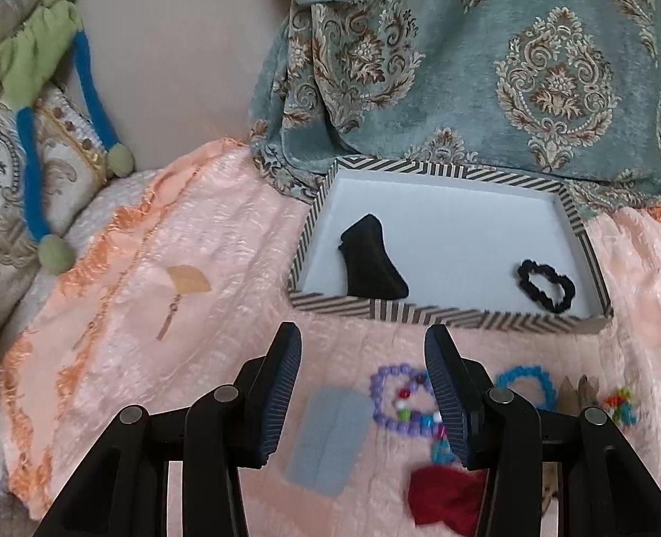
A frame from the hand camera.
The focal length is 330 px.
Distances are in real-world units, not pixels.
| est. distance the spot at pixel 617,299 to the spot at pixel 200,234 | 51.2 centimetres. |
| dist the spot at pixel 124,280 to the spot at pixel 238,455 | 38.0 centimetres. |
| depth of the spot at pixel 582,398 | 19.3 centimetres. |
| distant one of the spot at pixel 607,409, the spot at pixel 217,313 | The spot at pixel 217,313. |
